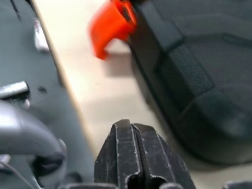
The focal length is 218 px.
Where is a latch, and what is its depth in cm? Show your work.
Position in the image: (110, 26)
Opposite edges: (92, 45), (132, 5)
Span in the image = sqrt((132 - 92)**2 + (45 - 5)**2) = 57 px
Physical span ~ 4.5 cm
Distance = focal length * physical span / span in the image = 218 * 4.5 / 57 = 17.2 cm
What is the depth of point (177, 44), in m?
0.139
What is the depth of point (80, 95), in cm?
16.8
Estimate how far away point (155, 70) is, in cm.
15.3
